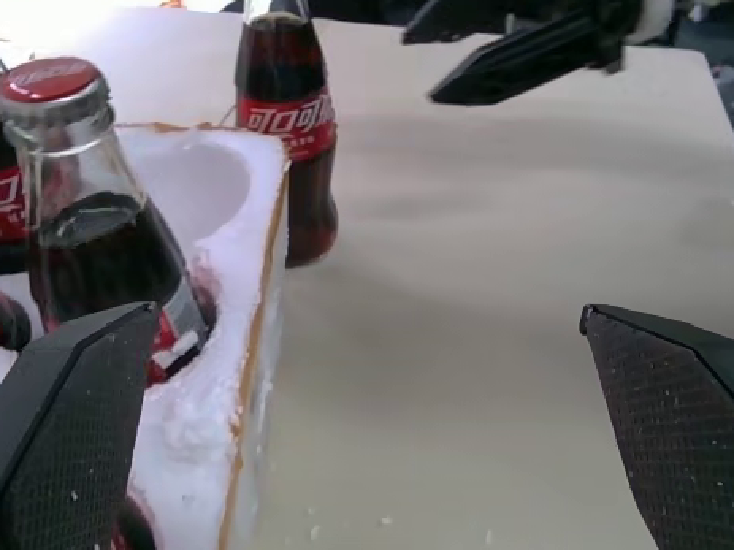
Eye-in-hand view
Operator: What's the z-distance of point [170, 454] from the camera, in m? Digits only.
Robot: 0.172
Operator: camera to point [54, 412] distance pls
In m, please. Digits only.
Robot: 0.064
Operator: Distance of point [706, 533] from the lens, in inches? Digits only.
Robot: 2.9
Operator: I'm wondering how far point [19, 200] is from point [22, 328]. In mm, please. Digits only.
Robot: 55
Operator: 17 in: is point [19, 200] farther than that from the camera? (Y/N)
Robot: N
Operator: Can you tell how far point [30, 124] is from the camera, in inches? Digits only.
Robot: 5.9
